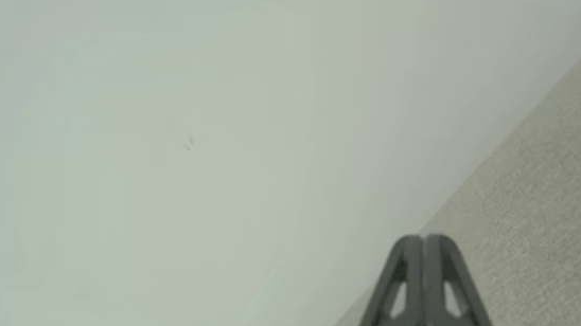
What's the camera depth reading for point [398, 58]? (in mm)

624 mm

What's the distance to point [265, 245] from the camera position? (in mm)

799 mm

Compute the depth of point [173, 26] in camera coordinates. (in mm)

673 mm

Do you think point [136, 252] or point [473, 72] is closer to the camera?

point [473, 72]

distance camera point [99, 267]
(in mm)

891 mm

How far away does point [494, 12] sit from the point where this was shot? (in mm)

573 mm

